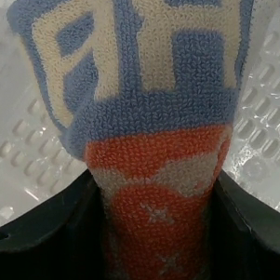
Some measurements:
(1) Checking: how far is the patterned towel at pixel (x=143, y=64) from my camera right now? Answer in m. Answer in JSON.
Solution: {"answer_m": 0.099}
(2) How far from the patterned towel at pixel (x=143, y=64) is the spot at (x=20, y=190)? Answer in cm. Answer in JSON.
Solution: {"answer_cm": 16.1}
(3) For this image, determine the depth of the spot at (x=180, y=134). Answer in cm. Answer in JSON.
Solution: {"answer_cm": 10.1}
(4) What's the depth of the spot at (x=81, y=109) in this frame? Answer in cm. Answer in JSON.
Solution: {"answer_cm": 10.9}
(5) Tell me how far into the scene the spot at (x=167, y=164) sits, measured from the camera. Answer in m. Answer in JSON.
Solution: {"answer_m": 0.102}
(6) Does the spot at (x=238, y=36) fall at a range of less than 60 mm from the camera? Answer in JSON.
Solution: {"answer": false}
